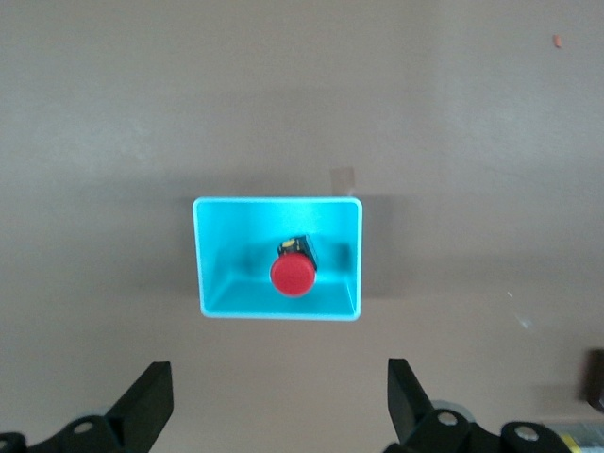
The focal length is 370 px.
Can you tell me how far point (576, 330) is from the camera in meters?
0.38

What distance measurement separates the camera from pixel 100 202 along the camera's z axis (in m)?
0.39

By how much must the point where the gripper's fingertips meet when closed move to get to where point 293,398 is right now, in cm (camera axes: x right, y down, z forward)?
(-0.2, 13.3, 26.0)

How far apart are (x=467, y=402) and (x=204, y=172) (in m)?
0.39

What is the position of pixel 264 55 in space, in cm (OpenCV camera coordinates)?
(-3.9, -16.8, 34.8)

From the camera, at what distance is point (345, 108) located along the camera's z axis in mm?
353

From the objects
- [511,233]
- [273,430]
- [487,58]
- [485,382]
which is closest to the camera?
[487,58]

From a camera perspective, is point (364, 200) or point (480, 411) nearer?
point (364, 200)

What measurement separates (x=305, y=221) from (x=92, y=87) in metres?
0.25

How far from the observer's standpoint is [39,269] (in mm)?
412

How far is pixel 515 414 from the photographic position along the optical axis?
409mm

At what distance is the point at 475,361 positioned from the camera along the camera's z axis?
0.40m

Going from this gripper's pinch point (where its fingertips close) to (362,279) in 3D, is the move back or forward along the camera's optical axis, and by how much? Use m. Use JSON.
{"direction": "forward", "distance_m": 0.224}

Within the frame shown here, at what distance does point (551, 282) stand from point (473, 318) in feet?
0.28

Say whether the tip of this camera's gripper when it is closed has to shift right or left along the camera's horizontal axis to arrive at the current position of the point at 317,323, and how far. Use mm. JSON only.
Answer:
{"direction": "right", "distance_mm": 24}

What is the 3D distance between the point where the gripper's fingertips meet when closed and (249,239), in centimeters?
23.3

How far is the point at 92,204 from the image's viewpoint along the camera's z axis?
39.1 cm

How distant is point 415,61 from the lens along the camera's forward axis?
341 millimetres

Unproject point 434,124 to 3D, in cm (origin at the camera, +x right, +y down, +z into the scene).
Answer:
(12.5, -10.3, 35.1)

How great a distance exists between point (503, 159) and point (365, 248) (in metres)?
0.16

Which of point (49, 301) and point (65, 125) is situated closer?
point (65, 125)

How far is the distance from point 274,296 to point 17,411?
377 mm

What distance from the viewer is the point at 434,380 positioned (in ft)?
1.34

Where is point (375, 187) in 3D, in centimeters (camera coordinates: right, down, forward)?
(7.0, -4.3, 36.7)

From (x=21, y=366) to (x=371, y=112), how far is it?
50.2 centimetres

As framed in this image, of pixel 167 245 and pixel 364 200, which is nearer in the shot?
pixel 364 200

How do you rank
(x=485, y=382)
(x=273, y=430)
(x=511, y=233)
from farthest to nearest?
(x=273, y=430), (x=485, y=382), (x=511, y=233)
